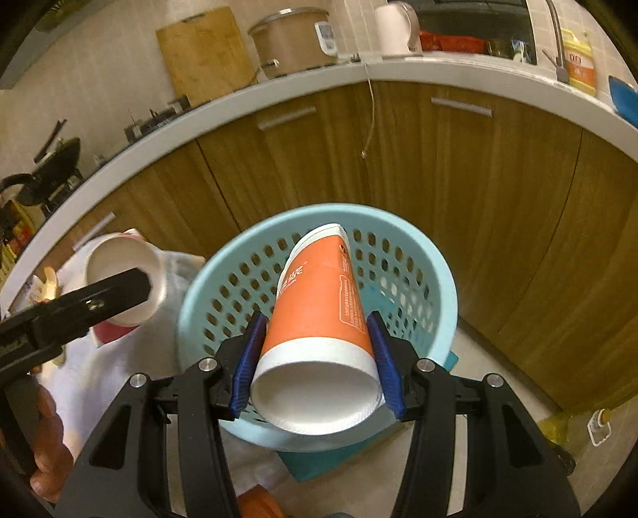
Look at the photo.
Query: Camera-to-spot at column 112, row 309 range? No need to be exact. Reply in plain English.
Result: Measured from the camera, the spot at column 112, row 309 is 87 mm away.
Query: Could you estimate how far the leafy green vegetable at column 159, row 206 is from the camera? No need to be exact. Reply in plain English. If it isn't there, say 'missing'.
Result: missing
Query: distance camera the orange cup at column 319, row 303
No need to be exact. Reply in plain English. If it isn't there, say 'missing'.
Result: In this image, the depth of the orange cup at column 319, row 303 is roughly 104 mm.
